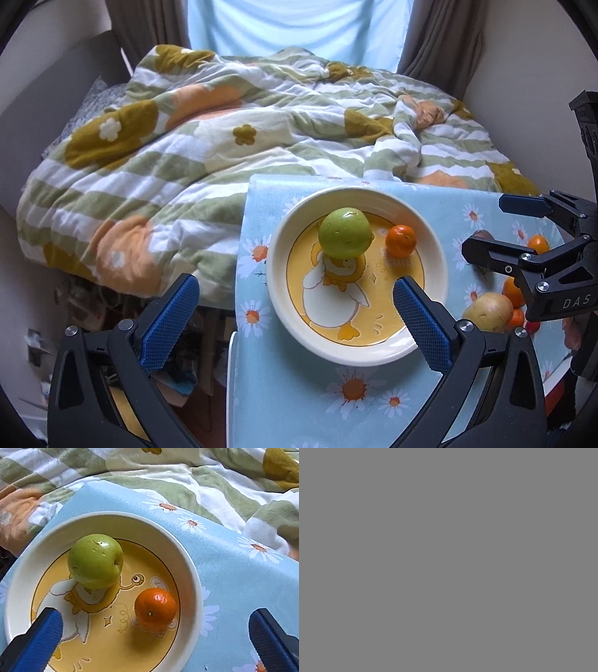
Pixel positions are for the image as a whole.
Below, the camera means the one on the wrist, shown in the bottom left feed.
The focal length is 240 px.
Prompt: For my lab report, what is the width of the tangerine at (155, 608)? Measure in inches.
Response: 1.5 inches

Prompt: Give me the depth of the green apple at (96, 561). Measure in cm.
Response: 20.6 centimeters

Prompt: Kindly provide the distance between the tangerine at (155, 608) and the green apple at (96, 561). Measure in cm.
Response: 6.7 centimeters

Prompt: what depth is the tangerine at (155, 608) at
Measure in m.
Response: 0.197 meters

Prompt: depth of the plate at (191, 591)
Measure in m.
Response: 0.205 meters

